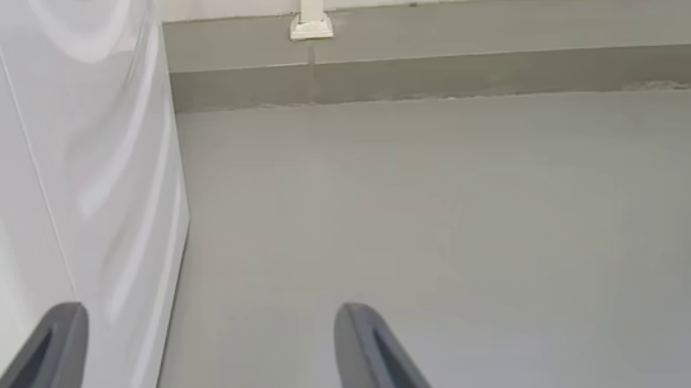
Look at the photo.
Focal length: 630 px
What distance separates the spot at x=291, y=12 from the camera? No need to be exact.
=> Roughly 109 centimetres from the viewpoint.
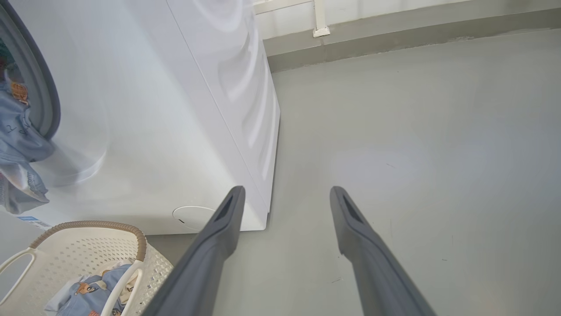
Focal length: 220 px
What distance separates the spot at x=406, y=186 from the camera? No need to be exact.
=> Roughly 42 centimetres from the viewpoint.
